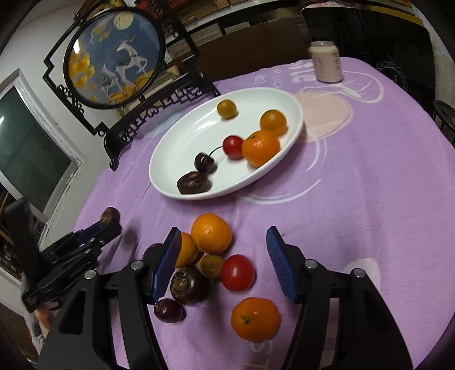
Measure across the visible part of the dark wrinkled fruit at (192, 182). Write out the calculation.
Actual size ~ 4.2 cm
Opposite edges: (176, 186), (208, 179)
Apparent size = sqrt((208 - 176)**2 + (186 - 179)**2) = 33 px
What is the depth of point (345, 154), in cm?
17.0
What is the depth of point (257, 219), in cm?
17.6
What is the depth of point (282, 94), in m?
0.248
